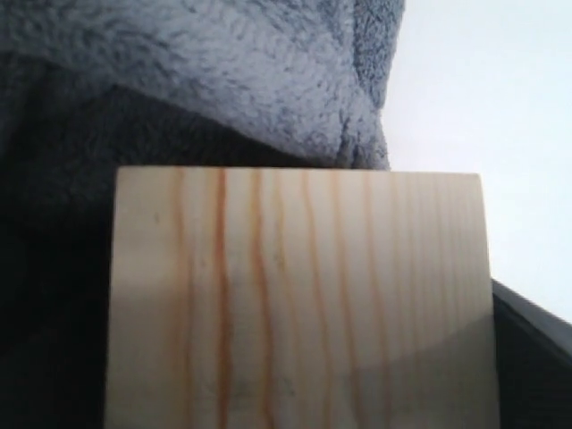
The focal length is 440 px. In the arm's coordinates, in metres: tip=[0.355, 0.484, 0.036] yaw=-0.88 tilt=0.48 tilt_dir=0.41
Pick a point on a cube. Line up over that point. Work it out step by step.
Cube: at (299, 295)
Going straight down, the gripper lands at: (291, 319)
Offset right in the picture: about -0.005 m
Offset up in the picture: about 0.011 m
Picture right, in the arm's axes = (cos(yaw), sin(yaw)) = (cos(-0.88), sin(-0.88)) = (0.637, -0.771)
Picture up, in the arm's axes = (-sin(yaw), cos(yaw)) = (0.771, 0.637)
Move = offset right * picture right + offset up * picture up = -0.005 * (0.637, -0.771) + 0.011 * (0.771, 0.637) = (0.005, 0.011) m
Target = tip + move = (0.355, 0.484) + (0.005, 0.011) = (0.360, 0.495) m
Distance to move = sqrt(0.005^2 + 0.011^2) = 0.012 m
Lined up already (within 0.02 m)? 0.012 < 0.02, so yes
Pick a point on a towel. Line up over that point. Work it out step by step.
Towel: at (223, 71)
Going straight down, the gripper lands at: (291, 319)
Offset right in the picture: about -0.021 m
Offset up in the picture: about 0.055 m
Picture right, in the arm's axes = (cos(yaw), sin(yaw)) = (cos(-0.88), sin(-0.88)) = (0.637, -0.771)
Picture up, in the arm's axes = (-sin(yaw), cos(yaw)) = (0.771, 0.637)
Move = offset right * picture right + offset up * picture up = -0.021 * (0.637, -0.771) + 0.055 * (0.771, 0.637) = (0.029, 0.051) m
Target = tip + move = (0.355, 0.484) + (0.029, 0.051) = (0.384, 0.535) m
Distance to move = sqrt(0.029^2 + 0.051^2) = 0.059 m
Lined up already (within 0.02 m)? 0.059 >= 0.02, so no
